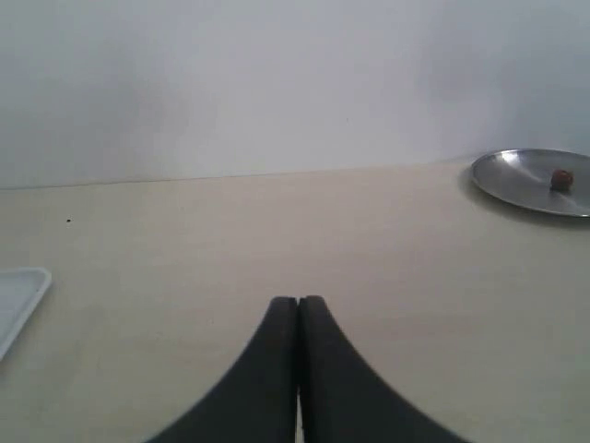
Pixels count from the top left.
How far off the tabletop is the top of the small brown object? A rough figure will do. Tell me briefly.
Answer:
Its top is 27 mm up.
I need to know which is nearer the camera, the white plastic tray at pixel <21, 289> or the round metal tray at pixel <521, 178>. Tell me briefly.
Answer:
Pretty sure it's the white plastic tray.
